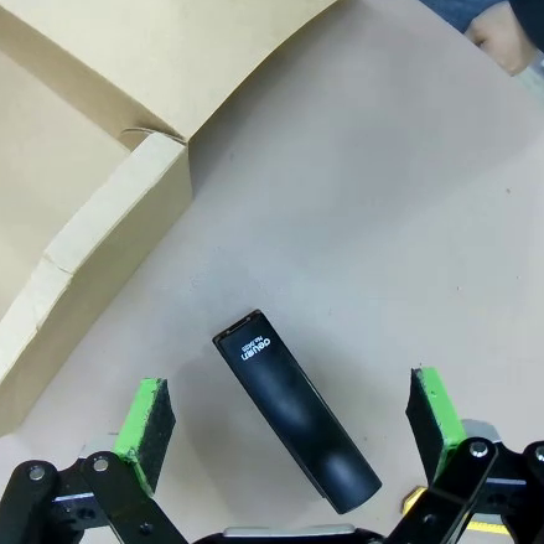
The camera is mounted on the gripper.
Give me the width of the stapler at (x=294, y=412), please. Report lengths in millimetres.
About 29 mm
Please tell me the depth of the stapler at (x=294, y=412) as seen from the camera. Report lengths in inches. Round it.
About 8 in
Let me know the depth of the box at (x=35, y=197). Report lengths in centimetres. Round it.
About 25 cm
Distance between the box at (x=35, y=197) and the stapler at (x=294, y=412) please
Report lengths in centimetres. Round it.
About 20 cm
